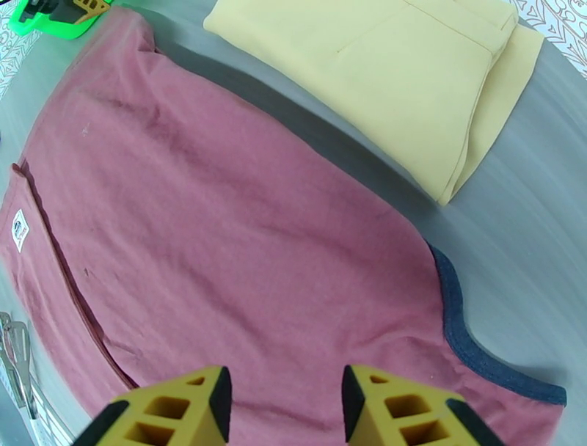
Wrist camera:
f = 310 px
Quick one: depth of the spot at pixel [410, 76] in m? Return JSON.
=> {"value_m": 0.17}
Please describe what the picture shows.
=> The picture shows a maroon cloth item with dark blue trim spread on a grey surface beside a folded pale yellow cloth, with two yellow and black gripper fingers at the lower edge.
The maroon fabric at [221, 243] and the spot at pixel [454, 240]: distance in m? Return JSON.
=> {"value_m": 0.16}
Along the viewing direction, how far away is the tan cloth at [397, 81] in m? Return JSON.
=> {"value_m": 0.17}
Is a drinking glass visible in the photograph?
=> No, a drinking glass is not visible.
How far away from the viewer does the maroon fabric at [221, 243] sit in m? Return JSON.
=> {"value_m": 0.21}
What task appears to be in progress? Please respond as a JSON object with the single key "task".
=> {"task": "handling or folding cloth items on a table"}
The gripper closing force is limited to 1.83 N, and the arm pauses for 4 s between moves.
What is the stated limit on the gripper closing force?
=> 1.83 N
